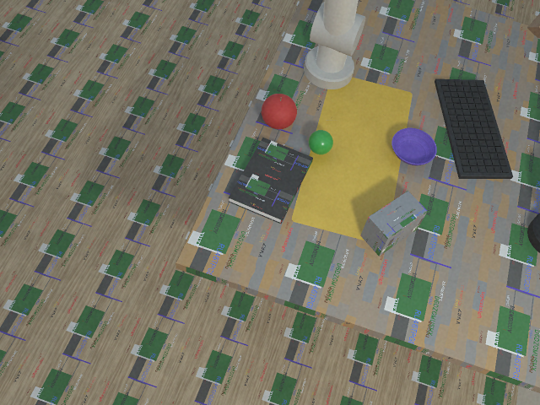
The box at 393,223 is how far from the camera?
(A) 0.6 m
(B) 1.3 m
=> (B) 1.3 m
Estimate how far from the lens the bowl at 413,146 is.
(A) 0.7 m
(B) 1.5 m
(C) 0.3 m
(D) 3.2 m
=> (B) 1.5 m
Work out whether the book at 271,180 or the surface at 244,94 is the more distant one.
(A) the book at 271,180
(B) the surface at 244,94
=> (B) the surface at 244,94
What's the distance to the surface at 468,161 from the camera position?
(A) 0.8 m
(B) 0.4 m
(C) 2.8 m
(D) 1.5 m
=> (D) 1.5 m
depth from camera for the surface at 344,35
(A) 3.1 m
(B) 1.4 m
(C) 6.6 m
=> (B) 1.4 m
